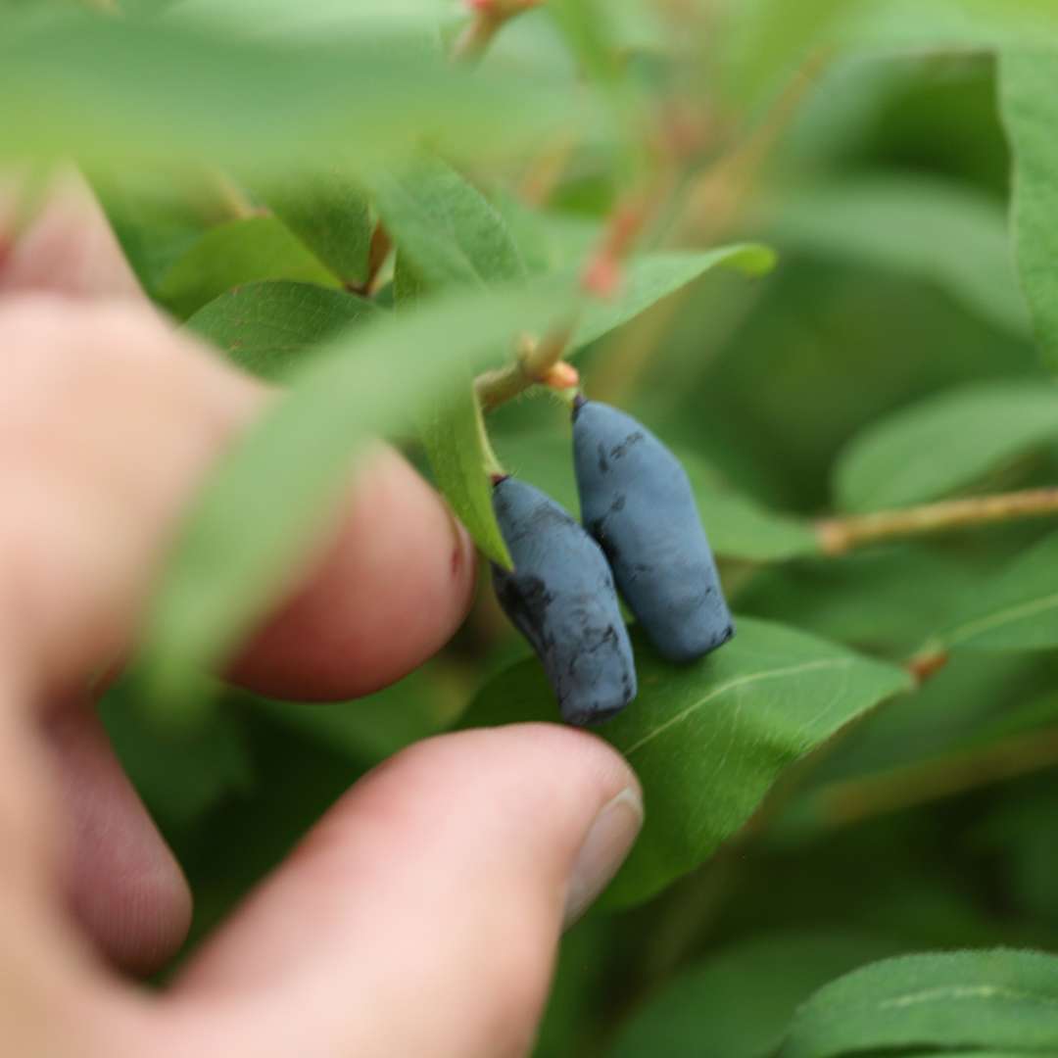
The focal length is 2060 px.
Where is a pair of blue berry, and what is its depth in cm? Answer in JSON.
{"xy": [607, 563], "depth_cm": 14.5}
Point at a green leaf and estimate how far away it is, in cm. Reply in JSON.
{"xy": [712, 732], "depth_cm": 14.8}
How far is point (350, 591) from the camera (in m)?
0.134
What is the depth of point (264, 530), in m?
0.094
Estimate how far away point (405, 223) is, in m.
0.131
